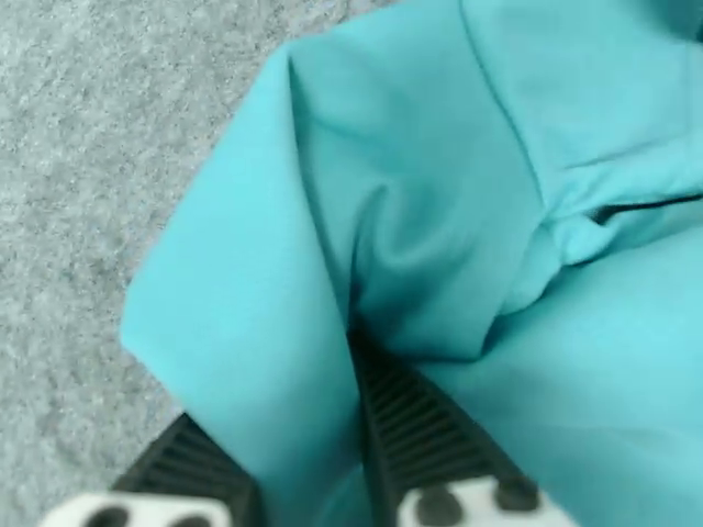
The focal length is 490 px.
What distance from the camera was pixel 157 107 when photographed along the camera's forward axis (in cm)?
19.7

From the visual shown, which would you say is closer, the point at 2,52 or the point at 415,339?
the point at 415,339

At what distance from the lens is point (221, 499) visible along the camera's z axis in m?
0.079

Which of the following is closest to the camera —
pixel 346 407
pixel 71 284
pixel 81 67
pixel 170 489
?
pixel 170 489

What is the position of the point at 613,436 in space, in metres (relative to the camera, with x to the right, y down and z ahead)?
(0.062, 0.041, 0.117)

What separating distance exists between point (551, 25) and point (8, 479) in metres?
0.230

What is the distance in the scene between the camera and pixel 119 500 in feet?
0.242

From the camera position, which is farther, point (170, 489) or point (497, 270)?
point (497, 270)

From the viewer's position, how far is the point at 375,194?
0.122m

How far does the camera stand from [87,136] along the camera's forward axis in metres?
0.204

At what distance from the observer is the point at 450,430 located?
92 millimetres

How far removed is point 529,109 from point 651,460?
9.0cm

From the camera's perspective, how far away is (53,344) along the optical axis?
186mm

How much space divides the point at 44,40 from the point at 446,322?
0.729 ft

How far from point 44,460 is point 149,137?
0.124 m

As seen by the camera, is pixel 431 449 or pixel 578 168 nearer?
pixel 431 449

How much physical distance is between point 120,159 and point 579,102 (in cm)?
16.5

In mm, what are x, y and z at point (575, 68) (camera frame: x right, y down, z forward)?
(59, -51, 130)

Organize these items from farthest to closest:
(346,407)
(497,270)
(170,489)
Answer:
(497,270)
(346,407)
(170,489)

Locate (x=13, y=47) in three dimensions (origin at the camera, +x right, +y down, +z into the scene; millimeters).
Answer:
(-156, -100, 229)

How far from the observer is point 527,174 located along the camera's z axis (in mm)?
132

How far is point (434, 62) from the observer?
0.131 meters

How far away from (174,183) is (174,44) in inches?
2.40
